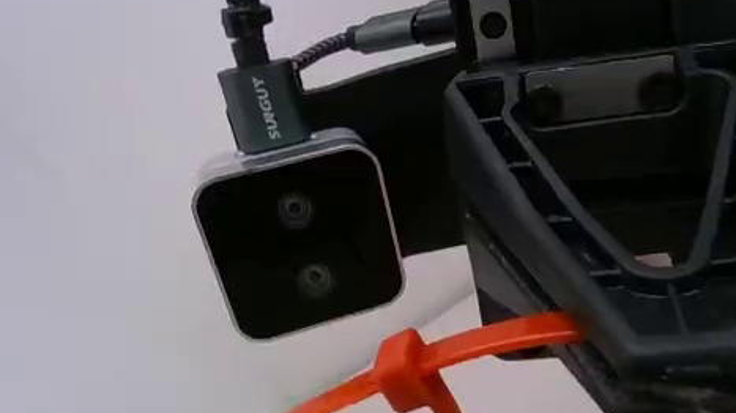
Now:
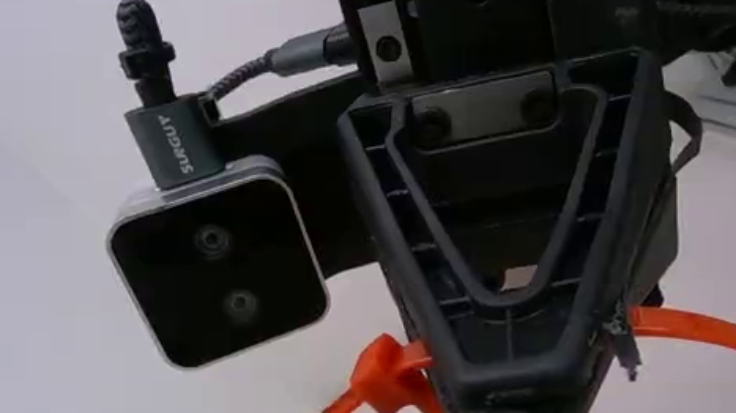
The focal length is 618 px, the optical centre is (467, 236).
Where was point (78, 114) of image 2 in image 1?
[71, 82]
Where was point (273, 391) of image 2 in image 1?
[234, 389]
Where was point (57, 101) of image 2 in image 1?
[52, 66]
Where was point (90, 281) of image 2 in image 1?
[61, 254]
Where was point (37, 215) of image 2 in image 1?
[13, 179]
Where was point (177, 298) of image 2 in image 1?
[240, 272]
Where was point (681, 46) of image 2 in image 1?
moved
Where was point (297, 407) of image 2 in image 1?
[256, 407]
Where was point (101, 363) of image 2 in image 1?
[63, 339]
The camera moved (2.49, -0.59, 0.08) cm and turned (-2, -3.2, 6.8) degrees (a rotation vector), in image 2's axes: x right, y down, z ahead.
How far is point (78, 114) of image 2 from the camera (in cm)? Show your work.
Same point in image 1: (71, 82)
Lens distortion: small
With the camera's turn undone = (71, 82) rotated by (2, 3.2, -6.8) degrees = (99, 110)
Parallax in x = 99 - 78 = 21 px
Pixels from centre = 99 - 467 = -368 px
Depth = (focal length * move right - pixels from centre * move ahead) / parallax = (618 * 2.49 - (-368) * 0.08) / 21 = (1538.82 - (-29.44)) / 21 = 1568.26 / 21 = 74.7 cm
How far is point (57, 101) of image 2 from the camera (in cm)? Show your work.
Same point in image 1: (52, 66)
Lens distortion: small
With the camera's turn undone = (52, 66) rotated by (2, 3.2, -6.8) degrees = (79, 96)
Parallax in x = 79 - 57 = 22 px
Pixels from centre = 79 - 467 = -388 px
Depth = (focal length * move right - pixels from centre * move ahead) / parallax = (618 * 2.49 - (-388) * 0.08) / 22 = (1538.82 - (-31.04)) / 22 = 1569.86 / 22 = 71.4 cm
